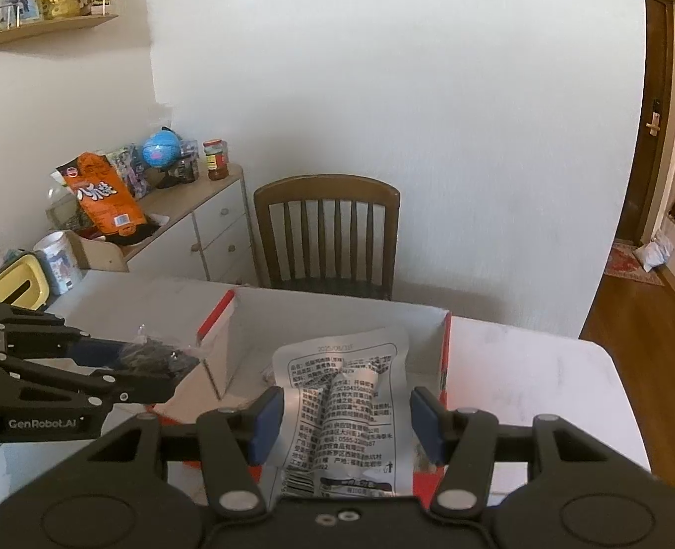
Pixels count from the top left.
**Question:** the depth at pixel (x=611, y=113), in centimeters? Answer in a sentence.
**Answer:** The camera is separated from pixel (x=611, y=113) by 79.7 centimeters.

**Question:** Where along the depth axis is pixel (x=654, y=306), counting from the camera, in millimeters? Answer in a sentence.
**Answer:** The depth of pixel (x=654, y=306) is 1697 millimeters.

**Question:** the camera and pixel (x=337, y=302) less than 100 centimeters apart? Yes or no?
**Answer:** yes

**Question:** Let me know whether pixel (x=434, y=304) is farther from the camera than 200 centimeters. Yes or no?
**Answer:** no

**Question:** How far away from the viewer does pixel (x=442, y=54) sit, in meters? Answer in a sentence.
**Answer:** The z-distance from the camera to pixel (x=442, y=54) is 0.883 meters.

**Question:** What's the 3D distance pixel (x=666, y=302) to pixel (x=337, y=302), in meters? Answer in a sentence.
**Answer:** Between pixel (x=666, y=302) and pixel (x=337, y=302), the distance is 2.522 meters.

